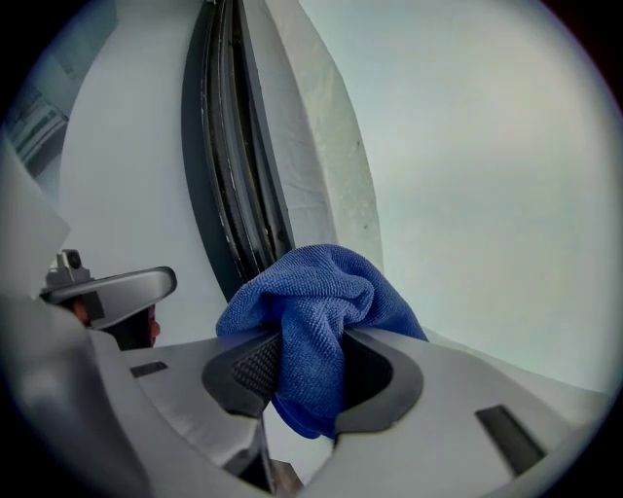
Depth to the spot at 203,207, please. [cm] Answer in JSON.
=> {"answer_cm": 13.2}
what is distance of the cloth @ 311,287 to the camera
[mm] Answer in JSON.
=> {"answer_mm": 86}
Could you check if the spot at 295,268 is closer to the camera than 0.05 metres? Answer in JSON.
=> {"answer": false}
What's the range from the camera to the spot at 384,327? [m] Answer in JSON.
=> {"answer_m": 0.094}
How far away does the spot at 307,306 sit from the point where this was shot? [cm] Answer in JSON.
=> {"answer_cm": 8.3}
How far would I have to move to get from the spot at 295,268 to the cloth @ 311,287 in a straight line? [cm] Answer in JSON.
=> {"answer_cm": 1.7}
